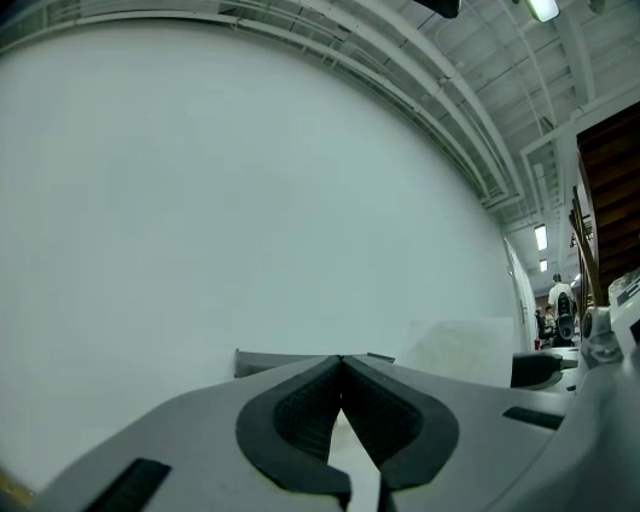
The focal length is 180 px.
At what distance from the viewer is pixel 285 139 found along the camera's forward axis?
19.57 inches

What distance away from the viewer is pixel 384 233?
0.558 meters

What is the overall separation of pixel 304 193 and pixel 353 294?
0.923 ft

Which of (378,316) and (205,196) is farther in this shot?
(378,316)

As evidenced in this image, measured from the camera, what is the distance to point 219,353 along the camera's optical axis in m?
0.272

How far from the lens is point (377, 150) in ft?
2.413

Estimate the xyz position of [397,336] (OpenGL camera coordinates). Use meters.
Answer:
(0.215, -0.224, -0.451)

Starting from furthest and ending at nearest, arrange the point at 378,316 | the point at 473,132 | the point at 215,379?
the point at 473,132 → the point at 378,316 → the point at 215,379

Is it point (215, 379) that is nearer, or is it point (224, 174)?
point (215, 379)

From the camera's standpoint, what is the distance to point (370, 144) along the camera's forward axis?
0.724 meters

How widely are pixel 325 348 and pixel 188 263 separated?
0.311m

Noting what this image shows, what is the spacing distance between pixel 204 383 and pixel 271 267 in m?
0.245

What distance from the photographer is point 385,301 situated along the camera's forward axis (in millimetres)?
470

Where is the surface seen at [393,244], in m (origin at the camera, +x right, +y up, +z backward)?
(0.235, 0.039, -0.561)

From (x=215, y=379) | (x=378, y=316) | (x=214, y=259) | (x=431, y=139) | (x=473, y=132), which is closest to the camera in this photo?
(x=215, y=379)

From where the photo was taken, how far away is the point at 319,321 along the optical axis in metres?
0.369

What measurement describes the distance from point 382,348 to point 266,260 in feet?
1.164

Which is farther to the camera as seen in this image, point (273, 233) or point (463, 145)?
point (463, 145)

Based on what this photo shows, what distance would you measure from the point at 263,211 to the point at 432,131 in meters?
1.734

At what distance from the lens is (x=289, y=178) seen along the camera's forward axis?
45.5cm

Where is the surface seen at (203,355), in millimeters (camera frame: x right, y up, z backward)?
(-201, -164, -259)

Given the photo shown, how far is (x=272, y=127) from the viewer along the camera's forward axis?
19.38 inches

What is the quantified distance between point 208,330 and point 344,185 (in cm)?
51.0
